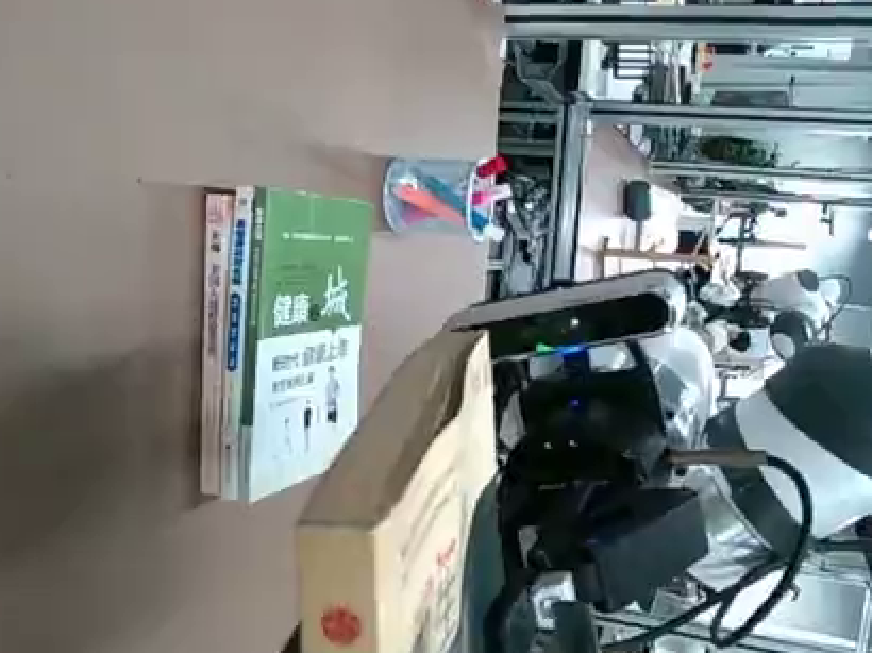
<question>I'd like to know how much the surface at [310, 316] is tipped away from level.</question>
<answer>3 deg</answer>
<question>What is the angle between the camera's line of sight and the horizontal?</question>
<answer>21 deg</answer>
